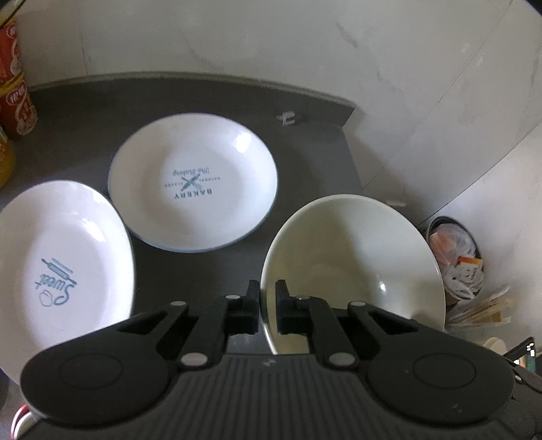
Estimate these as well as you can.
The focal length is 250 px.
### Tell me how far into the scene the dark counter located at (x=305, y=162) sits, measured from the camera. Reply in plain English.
The dark counter located at (x=305, y=162) has a depth from the camera of 33.4 centimetres.

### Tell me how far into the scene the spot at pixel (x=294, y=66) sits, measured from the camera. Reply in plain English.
The spot at pixel (x=294, y=66) has a depth from the camera of 30.8 centimetres.

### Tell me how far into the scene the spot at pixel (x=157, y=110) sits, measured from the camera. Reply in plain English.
The spot at pixel (x=157, y=110) has a depth from the camera of 31.4 centimetres.

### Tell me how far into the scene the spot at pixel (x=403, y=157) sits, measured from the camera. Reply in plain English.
The spot at pixel (x=403, y=157) has a depth from the camera of 50.2 centimetres.

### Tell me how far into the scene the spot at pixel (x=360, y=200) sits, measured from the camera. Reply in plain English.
The spot at pixel (x=360, y=200) has a depth from the camera of 18.5 centimetres.

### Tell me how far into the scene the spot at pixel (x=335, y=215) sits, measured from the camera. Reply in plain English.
The spot at pixel (x=335, y=215) has a depth from the camera of 18.9 centimetres.

